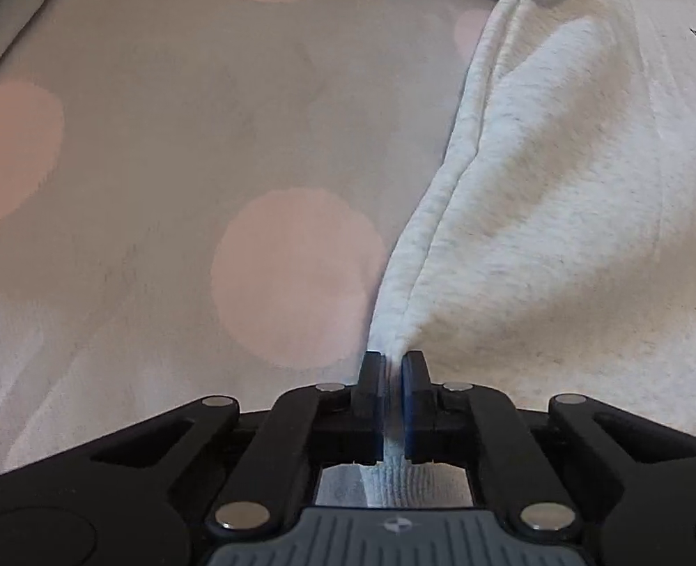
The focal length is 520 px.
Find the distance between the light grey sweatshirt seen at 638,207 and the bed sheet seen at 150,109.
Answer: 0.235 m
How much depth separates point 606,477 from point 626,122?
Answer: 0.180 m
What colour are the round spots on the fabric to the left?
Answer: The round spots are pale pink.
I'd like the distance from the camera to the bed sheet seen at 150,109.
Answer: 0.213 m
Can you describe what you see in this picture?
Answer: My black gripper is closed around the edge of a pale, speckled garment that is lying on a greyish fabric with pink dots.
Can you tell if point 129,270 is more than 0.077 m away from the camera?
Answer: Yes
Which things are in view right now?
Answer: I can see a light-coloured garment, a spotted fabric underneath it and my own black gripper.
